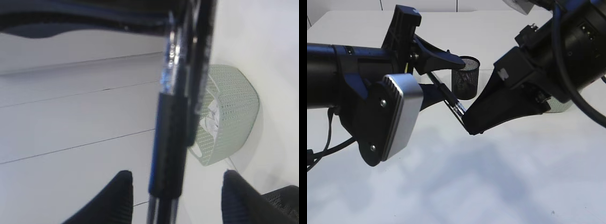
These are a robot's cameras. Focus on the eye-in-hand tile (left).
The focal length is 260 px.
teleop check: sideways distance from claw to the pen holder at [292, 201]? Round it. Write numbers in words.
Right: nineteen centimetres.
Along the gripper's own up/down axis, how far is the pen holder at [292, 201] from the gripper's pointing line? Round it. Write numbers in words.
Down: twenty centimetres.
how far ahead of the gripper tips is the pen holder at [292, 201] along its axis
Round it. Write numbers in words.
Twenty-five centimetres.
